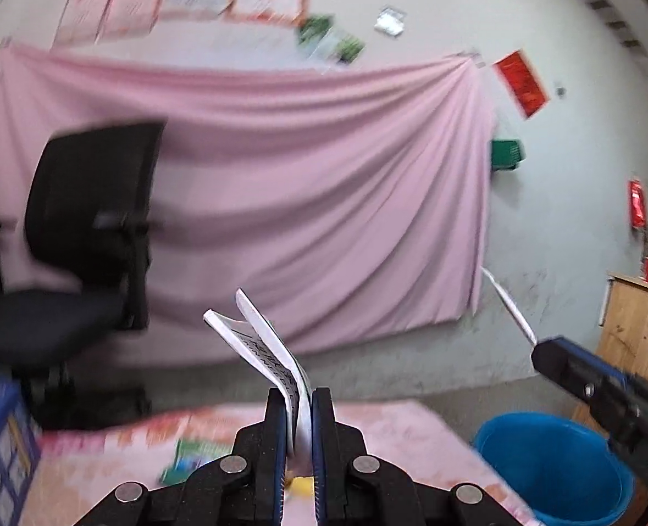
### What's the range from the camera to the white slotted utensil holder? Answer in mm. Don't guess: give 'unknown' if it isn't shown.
unknown

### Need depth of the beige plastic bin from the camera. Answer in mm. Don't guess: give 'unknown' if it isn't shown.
unknown

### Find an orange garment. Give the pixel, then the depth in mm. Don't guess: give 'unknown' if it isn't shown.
unknown

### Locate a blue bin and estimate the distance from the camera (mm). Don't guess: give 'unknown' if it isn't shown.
<553, 483>, 389 mm

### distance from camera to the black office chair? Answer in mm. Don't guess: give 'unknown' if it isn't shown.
764 mm

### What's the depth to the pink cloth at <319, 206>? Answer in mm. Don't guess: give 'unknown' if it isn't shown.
1094 mm

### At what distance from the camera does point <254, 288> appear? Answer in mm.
1056 mm

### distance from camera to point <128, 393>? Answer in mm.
962 mm

